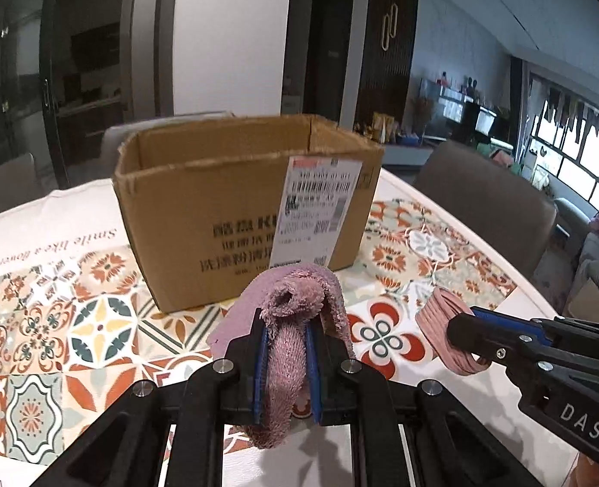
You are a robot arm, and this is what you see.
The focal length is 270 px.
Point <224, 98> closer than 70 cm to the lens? no
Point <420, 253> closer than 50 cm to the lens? yes
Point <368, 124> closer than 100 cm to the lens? no
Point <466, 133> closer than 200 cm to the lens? no
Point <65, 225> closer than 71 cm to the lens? yes
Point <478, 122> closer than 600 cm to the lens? yes
